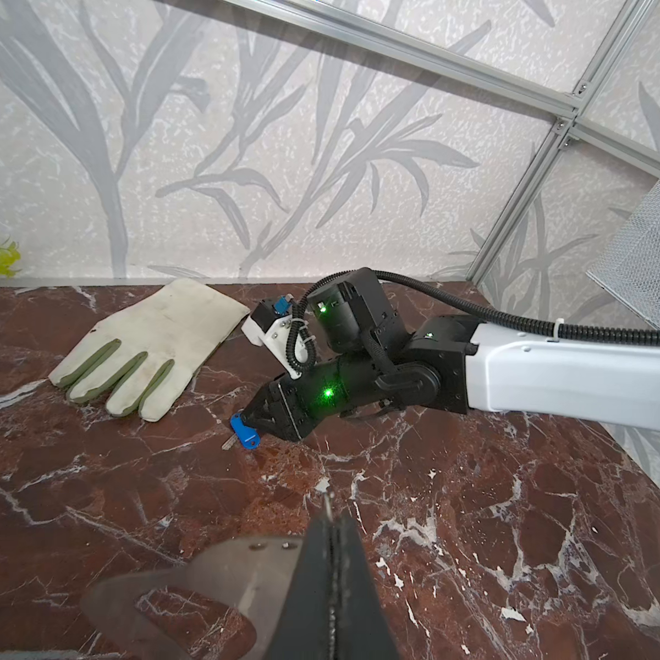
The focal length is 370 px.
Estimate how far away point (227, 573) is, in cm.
35.6
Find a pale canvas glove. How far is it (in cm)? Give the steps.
Pixel: (142, 351)
Edge pixels: (114, 313), (190, 381)
Size in pixels = sqrt((190 - 114)**2 + (381 - 313)**2) = 102 px
Real size ~ 13.9 cm
Distance from the camera = focal length * real size / size in pixels = 370 * 13.9 / 102 = 50.4 cm
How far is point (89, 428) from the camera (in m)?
0.417
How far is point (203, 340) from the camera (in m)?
0.542
